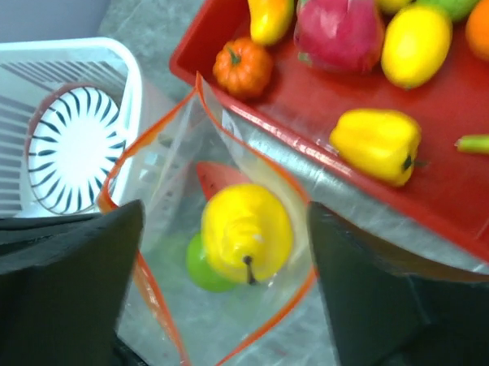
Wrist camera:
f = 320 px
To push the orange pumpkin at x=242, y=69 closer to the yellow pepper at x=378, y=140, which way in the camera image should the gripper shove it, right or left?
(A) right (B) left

A

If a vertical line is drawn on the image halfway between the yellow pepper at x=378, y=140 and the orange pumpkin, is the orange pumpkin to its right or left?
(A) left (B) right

A

